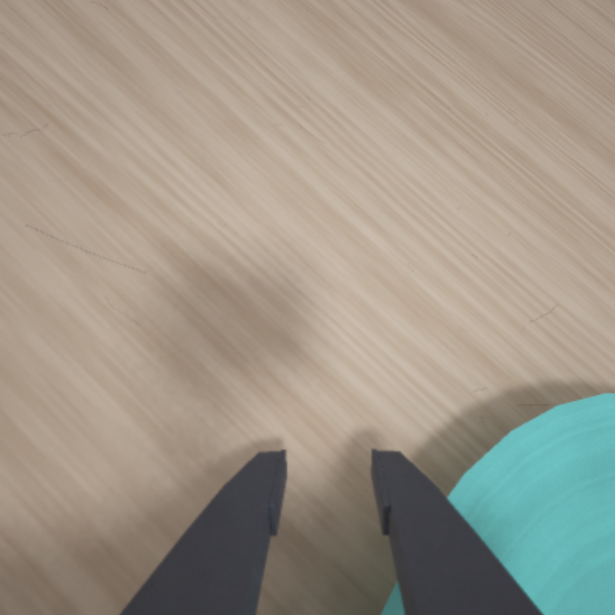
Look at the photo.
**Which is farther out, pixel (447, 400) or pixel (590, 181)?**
pixel (590, 181)

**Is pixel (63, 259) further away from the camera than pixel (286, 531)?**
Yes

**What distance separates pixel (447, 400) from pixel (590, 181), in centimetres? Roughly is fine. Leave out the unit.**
17

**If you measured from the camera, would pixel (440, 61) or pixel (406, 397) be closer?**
pixel (406, 397)

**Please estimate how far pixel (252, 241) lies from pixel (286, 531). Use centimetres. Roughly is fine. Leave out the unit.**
9

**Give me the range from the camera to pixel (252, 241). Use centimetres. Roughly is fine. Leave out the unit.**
12

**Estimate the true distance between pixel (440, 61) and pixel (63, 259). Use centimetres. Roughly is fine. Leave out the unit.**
22

